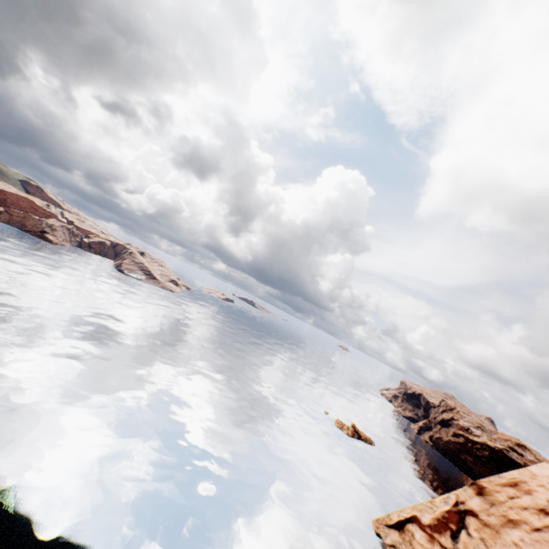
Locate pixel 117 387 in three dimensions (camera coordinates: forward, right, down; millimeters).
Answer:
(39812, -22830, 16360)

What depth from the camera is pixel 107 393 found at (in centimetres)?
3747

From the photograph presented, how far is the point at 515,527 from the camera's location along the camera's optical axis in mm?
33125

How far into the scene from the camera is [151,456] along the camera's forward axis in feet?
100

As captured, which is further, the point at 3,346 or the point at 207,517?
the point at 3,346

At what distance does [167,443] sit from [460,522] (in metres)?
40.1

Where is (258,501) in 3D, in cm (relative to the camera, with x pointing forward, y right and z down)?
(3170, -183, 2620)

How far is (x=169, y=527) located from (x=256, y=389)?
136 feet

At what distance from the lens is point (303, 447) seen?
48844 millimetres

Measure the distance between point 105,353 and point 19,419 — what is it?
68.5 feet

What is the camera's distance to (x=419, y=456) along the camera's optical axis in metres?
74.2

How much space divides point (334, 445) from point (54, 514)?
1894 inches

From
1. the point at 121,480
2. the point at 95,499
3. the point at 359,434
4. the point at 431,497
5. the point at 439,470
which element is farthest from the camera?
the point at 439,470

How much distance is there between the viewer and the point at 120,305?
7700 cm

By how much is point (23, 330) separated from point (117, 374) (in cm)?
1580

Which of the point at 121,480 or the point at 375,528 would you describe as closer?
the point at 121,480

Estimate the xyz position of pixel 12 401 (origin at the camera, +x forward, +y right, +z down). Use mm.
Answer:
(28781, -27477, 13266)

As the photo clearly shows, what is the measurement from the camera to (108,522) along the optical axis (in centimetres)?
2195

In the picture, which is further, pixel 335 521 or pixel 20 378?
pixel 335 521

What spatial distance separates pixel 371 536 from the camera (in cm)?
3500

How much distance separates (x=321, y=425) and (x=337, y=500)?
79.6 feet

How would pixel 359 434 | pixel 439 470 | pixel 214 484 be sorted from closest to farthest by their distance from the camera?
pixel 214 484 < pixel 359 434 < pixel 439 470

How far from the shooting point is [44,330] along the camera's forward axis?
148 feet
